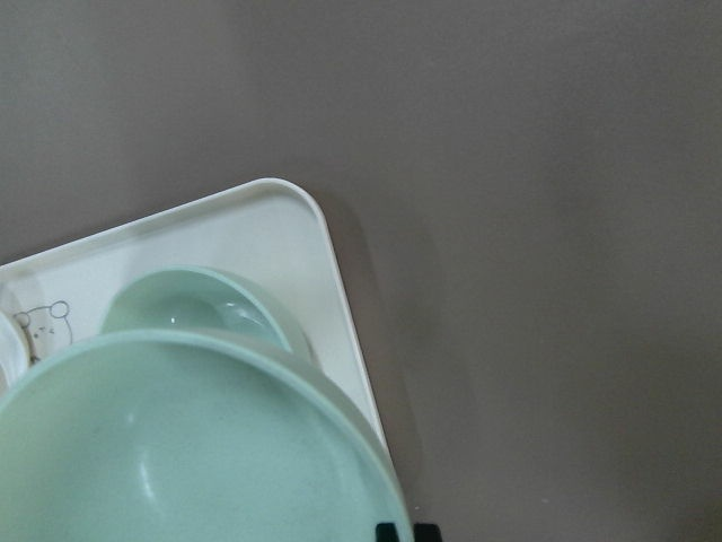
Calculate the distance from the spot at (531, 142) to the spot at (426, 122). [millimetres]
It's about 55 mm.
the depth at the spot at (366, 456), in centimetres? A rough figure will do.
The spot at (366, 456) sits about 19 cm away.
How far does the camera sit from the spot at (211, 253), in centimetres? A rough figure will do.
I'd estimate 33 cm.
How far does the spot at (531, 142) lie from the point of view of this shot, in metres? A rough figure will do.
The depth is 0.26 m.
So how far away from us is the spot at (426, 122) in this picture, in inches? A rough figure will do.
Its depth is about 11 in.
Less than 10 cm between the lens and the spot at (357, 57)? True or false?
false
